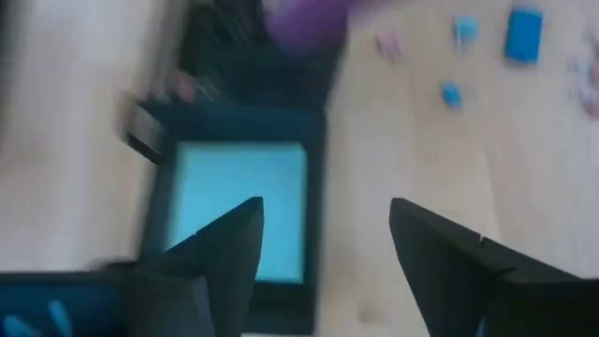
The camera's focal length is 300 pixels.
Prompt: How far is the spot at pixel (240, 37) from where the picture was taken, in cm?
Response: Approx. 21.6 cm

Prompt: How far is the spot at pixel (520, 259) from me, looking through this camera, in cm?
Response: Approx. 6.6 cm

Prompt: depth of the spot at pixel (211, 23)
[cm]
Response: Approx. 21.9 cm

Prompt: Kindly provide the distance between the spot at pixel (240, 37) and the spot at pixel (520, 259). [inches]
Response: Approx. 8.2 in

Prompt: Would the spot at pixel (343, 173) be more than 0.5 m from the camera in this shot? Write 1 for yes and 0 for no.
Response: 0

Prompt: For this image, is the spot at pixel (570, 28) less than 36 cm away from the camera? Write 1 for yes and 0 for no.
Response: 1

